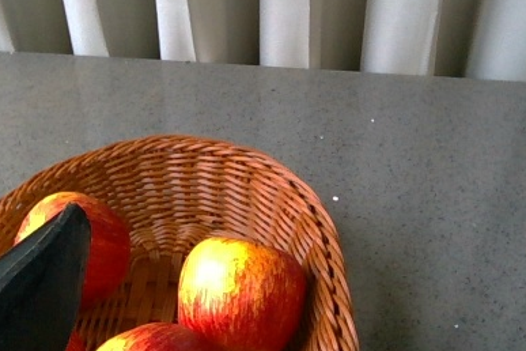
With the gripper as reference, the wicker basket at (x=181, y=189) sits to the left.
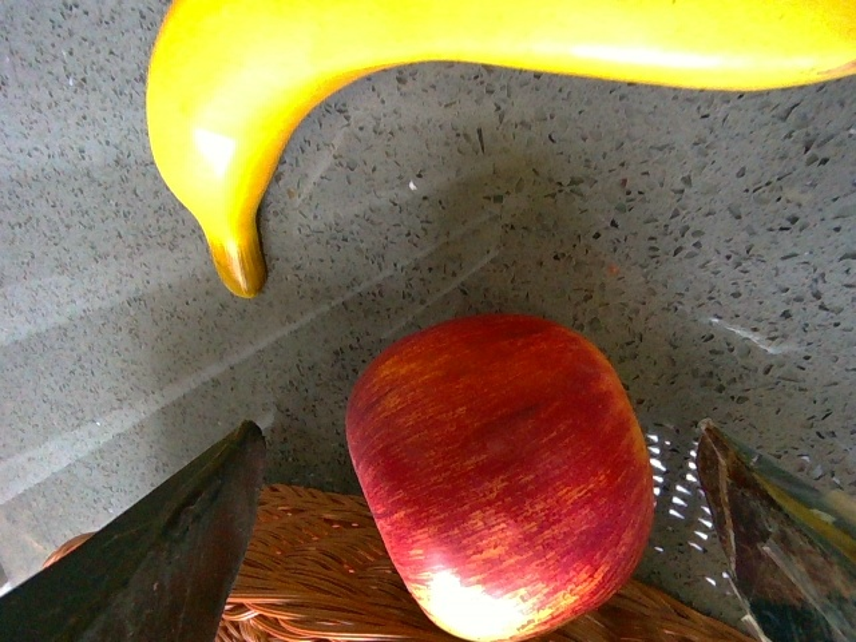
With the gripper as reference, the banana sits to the left.
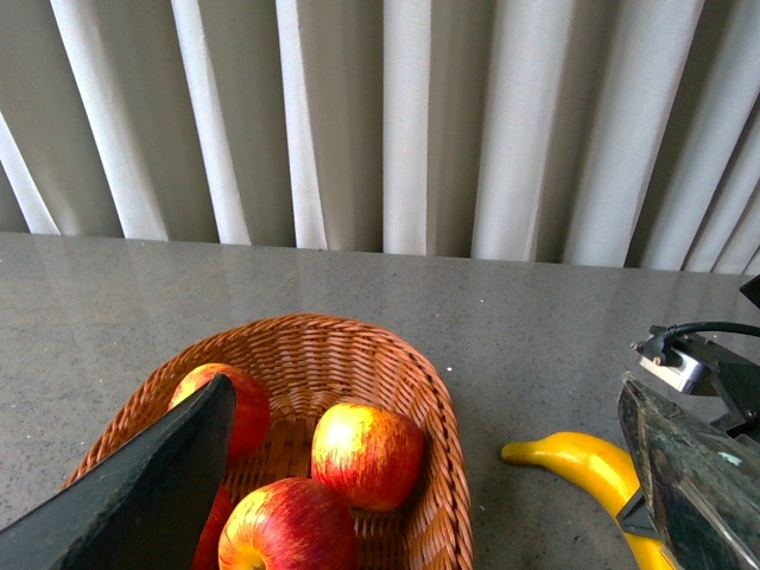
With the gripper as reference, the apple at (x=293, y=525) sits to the left.
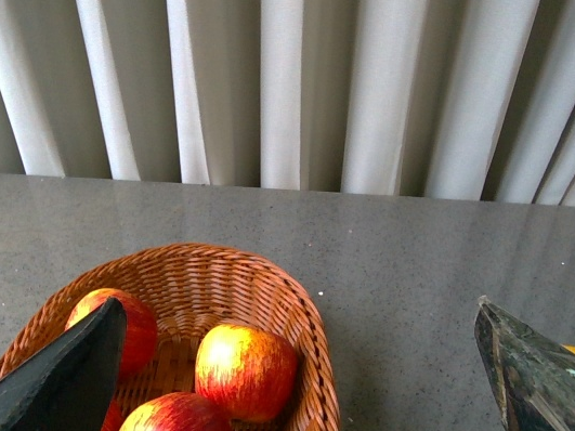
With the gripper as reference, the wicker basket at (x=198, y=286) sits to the left.
